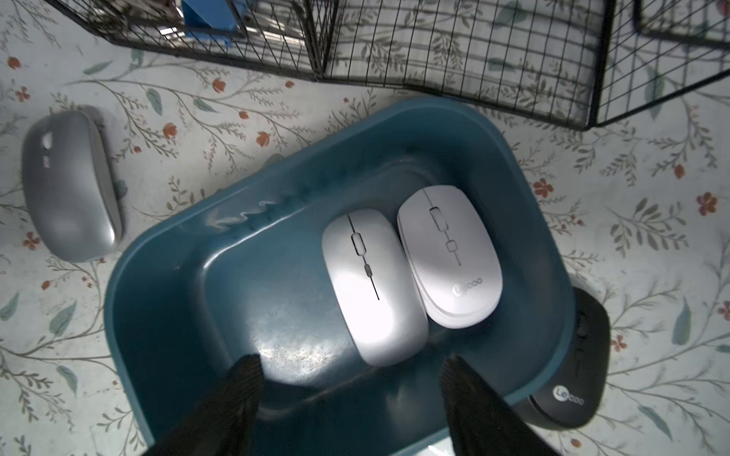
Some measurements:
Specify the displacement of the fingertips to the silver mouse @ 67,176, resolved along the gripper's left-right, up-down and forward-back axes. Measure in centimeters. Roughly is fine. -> 22 centimetres left; 3 centimetres up; 12 centimetres forward
